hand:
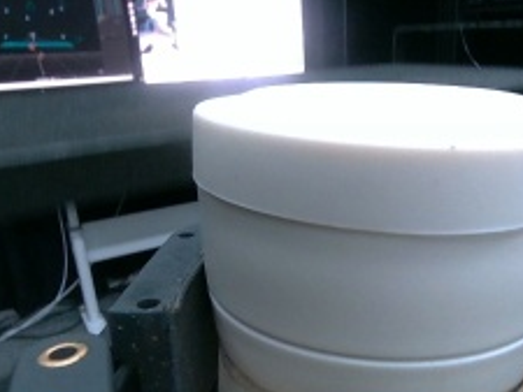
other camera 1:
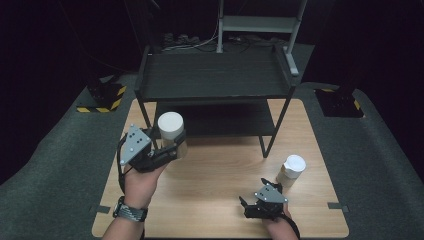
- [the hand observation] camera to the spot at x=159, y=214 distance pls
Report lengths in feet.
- 6.0 feet
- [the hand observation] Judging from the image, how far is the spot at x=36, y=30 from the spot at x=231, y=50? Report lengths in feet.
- 2.0 feet
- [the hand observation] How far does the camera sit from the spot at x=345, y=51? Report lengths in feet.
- 6.7 feet
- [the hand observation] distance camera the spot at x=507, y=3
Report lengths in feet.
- 3.9 feet
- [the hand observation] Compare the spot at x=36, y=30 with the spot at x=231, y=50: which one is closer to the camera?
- the spot at x=36, y=30
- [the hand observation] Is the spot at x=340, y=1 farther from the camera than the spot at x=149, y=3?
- yes
